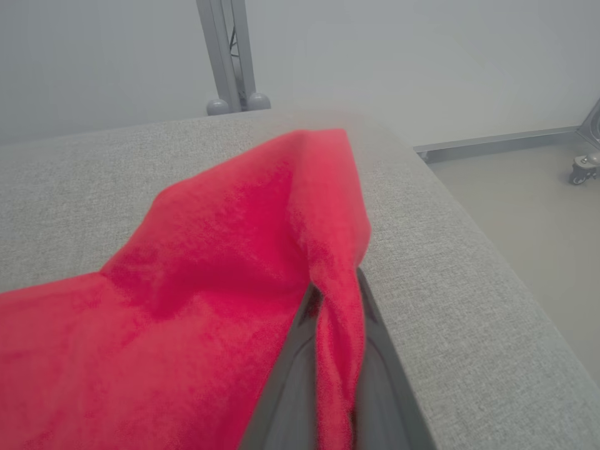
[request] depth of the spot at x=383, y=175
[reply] I'd estimate 24.3 cm.
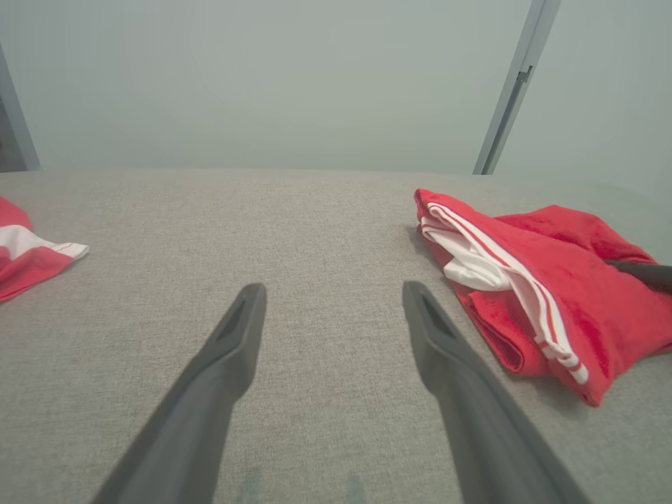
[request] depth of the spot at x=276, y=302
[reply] I'd estimate 23.9 cm.
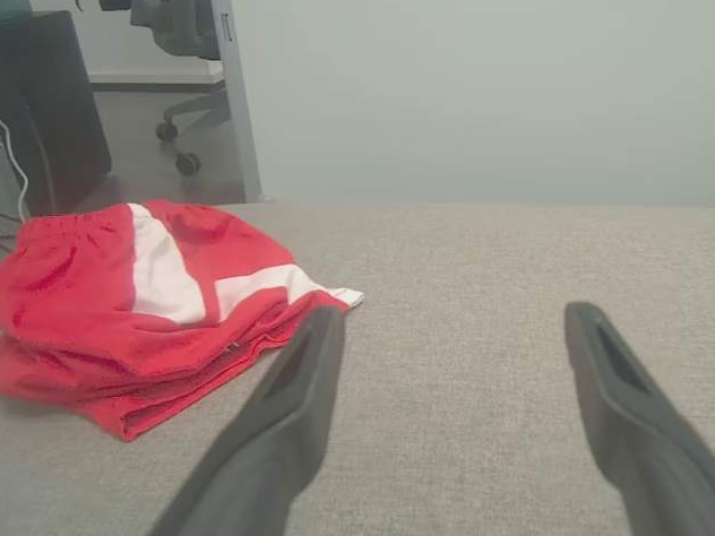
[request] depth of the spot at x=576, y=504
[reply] I'd estimate 22.7 cm.
